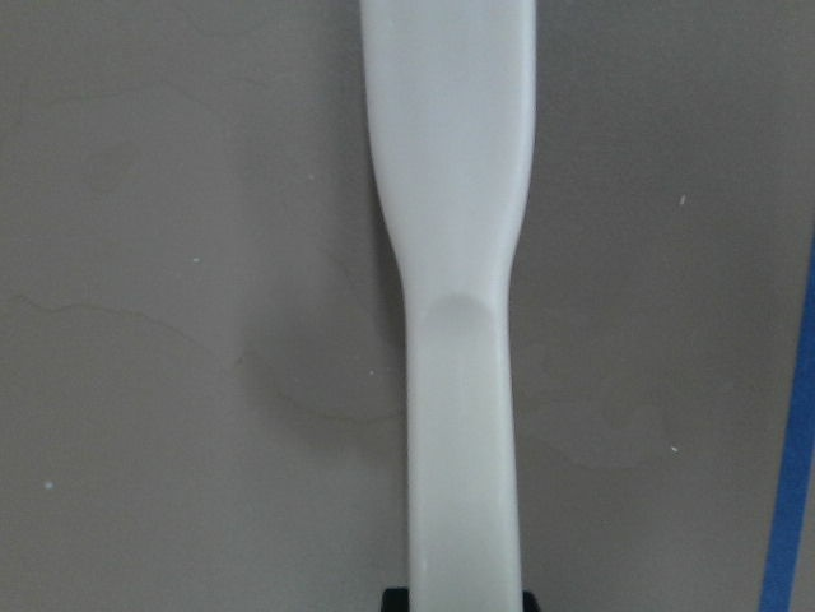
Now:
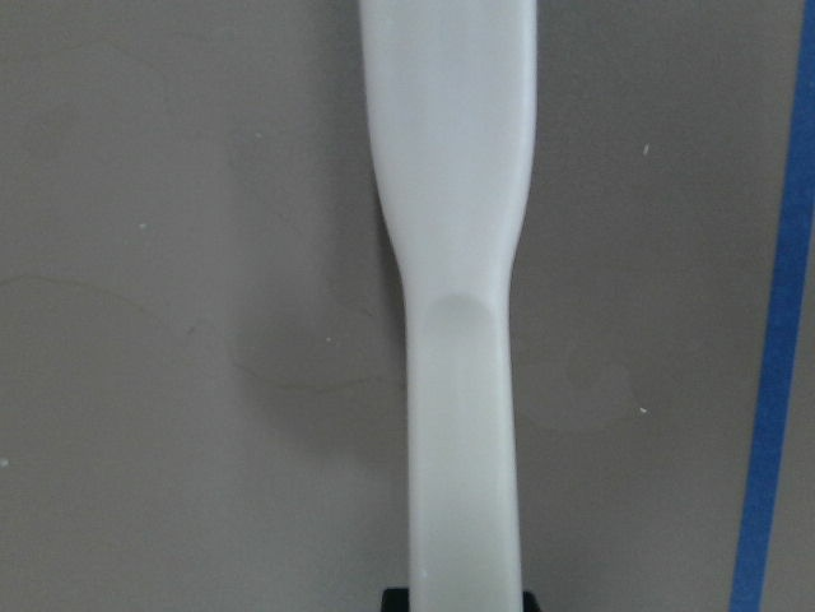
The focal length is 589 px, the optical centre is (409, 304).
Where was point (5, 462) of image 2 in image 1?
[49, 484]
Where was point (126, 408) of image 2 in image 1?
[170, 434]
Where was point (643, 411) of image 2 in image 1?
[674, 449]
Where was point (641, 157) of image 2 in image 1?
[677, 206]
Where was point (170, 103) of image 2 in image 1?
[226, 143]
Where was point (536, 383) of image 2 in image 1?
[571, 420]
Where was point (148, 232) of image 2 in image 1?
[200, 265]
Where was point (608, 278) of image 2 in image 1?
[643, 321]
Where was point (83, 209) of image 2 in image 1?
[137, 241]
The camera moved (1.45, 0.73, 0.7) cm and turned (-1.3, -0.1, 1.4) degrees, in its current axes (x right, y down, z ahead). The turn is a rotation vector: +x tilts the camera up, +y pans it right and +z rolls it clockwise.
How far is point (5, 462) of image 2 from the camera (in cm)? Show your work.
Same point in image 1: (49, 484)
Lens distortion: small
Without the rotation = (49, 484) rotated by (1.3, 0.1, -1.4) degrees = (57, 478)
Shift in x = 57 − 5 = 52 px
Pixels from centre = 57 − 409 = -352 px
Depth = (focal length × move right − pixels from centre × move ahead) ÷ shift = (589 × 1.45 − (-352) × 0.7) ÷ 52 = (854.05 − (-246.4)) ÷ 52 = 1100.45 ÷ 52 = 21.2 cm
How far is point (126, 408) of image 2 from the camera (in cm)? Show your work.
Same point in image 1: (170, 434)
Lens distortion: small
Without the rotation = (170, 434) rotated by (1.3, 0.1, -1.4) degrees = (175, 426)
Shift in x = 175 − 126 = 49 px
Pixels from centre = 175 − 409 = -234 px
Depth = (focal length × move right − pixels from centre × move ahead) ÷ shift = (589 × 1.45 − (-234) × 0.7) ÷ 49 = (854.05 − (-163.8)) ÷ 49 = 1017.85 ÷ 49 = 20.8 cm
